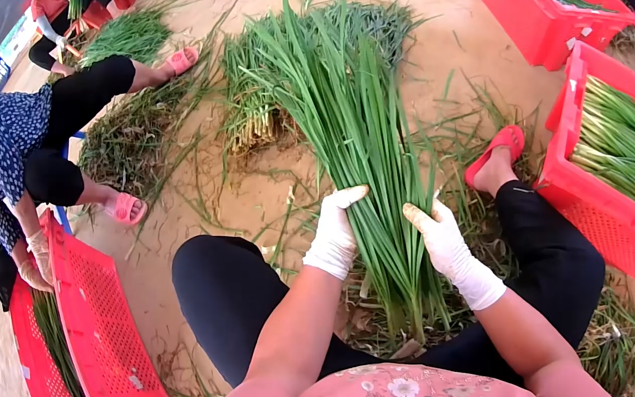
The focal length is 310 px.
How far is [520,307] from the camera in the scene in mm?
316

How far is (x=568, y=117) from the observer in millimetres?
429

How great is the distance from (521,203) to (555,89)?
25.05 inches

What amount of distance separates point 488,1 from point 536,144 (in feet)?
2.312

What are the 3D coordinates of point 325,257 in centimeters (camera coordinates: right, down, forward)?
(1.0, 8.0, 41.7)

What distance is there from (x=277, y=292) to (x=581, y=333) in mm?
478

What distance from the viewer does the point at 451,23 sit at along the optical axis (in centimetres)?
96.1

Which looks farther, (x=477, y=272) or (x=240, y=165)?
(x=240, y=165)

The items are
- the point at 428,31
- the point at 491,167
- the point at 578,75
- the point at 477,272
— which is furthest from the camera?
the point at 428,31

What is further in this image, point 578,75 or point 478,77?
point 478,77

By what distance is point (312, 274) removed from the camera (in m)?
0.402

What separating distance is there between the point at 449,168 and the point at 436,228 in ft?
1.464

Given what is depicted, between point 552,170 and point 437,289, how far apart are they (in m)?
0.310

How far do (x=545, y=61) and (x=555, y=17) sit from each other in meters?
0.225

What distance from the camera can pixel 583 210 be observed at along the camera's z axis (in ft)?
1.574

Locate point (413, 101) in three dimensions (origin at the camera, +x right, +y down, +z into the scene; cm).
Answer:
(28.6, -29.3, 87.1)

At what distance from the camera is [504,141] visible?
0.689 m

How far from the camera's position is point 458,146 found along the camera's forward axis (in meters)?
0.787

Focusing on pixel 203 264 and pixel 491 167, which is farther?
pixel 491 167

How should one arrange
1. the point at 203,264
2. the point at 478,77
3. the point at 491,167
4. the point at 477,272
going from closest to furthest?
the point at 477,272, the point at 203,264, the point at 491,167, the point at 478,77

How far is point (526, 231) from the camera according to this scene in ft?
1.529

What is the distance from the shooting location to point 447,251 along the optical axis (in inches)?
14.52

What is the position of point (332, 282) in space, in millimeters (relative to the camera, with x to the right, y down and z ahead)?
(18, 113, 405)
